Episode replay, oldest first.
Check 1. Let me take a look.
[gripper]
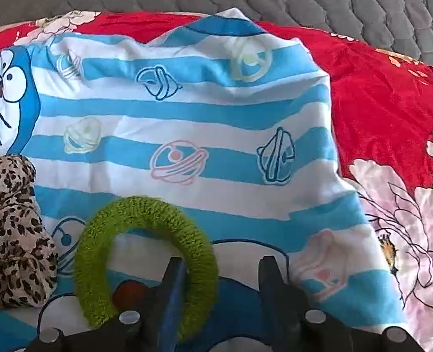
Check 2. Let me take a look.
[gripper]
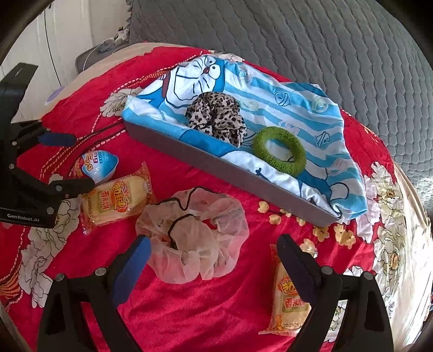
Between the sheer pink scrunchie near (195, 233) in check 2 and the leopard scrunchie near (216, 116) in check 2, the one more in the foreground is the sheer pink scrunchie.
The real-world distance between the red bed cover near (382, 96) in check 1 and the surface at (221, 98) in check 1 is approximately 6.4 inches.
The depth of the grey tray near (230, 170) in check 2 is 6.8 inches.
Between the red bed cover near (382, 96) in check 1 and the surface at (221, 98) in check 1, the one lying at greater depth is the red bed cover near (382, 96) in check 1.
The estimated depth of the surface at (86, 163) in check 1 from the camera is 6.8 inches.
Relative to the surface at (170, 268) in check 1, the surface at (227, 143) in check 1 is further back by 3.1 inches.
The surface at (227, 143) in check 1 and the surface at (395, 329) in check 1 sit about 5.9 inches from each other.
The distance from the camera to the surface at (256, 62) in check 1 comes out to 6.7 inches.
